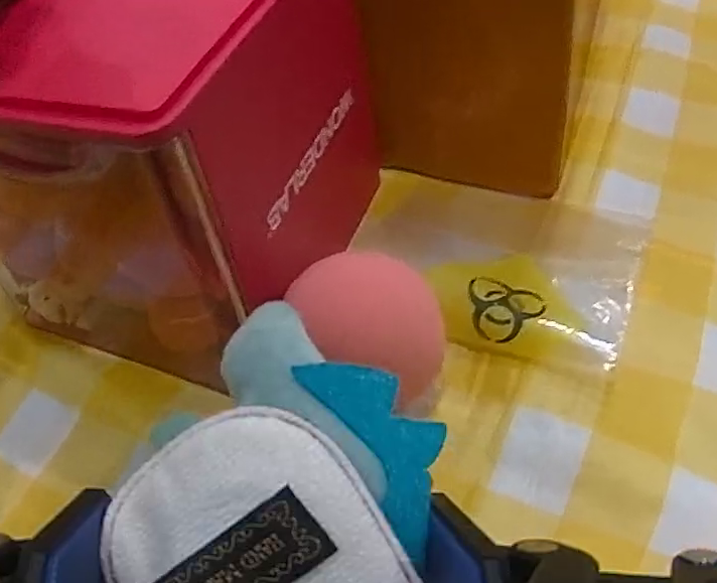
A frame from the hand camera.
**Question:** Tell me the distance between the spot at pixel (368, 522) and the white pouch seen at (267, 569).
**Answer:** 1.8 cm

**Question:** Of the spot at pixel (27, 405) and the spot at pixel (389, 294), which has the smaller depth?
**Answer:** the spot at pixel (389, 294)

**Question:** What's the depth to the red lid seen at (128, 23)?
**Answer:** 20.3 cm

**Question:** Which of the spot at pixel (302, 287) and the white pouch seen at (267, 569) is at the front, depth-wise?
**Answer:** the white pouch seen at (267, 569)

